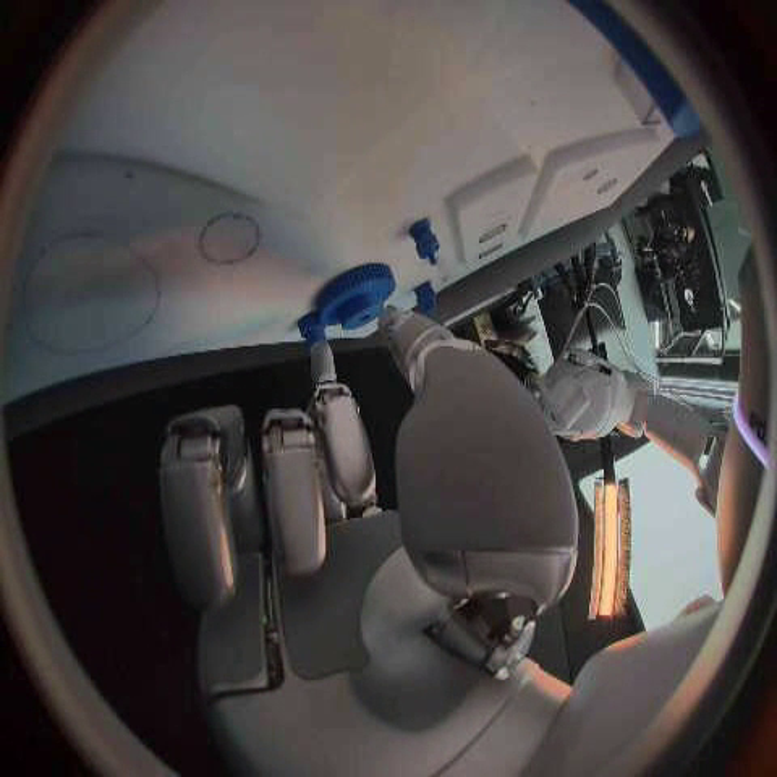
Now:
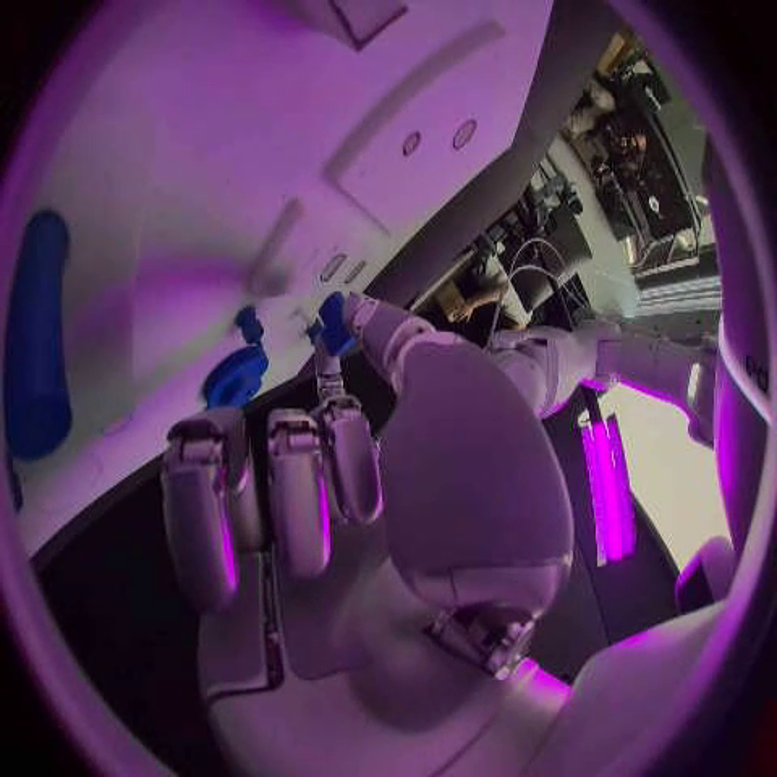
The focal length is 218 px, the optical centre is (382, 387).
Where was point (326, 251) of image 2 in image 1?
[500, 216]
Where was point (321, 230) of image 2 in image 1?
[515, 196]
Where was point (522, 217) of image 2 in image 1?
[576, 270]
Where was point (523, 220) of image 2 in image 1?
[577, 273]
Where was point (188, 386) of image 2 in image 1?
[322, 268]
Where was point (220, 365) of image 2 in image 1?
[360, 268]
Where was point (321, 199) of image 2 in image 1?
[534, 173]
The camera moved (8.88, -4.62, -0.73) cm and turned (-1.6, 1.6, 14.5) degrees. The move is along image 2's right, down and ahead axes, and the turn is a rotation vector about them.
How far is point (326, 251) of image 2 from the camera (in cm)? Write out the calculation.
In image 1: (500, 216)
Lens distortion: too large to triangulate
Depth ≈ 12.8 cm
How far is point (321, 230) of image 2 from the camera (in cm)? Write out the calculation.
In image 1: (515, 196)
Lens distortion: too large to triangulate
Depth ≈ 10.9 cm
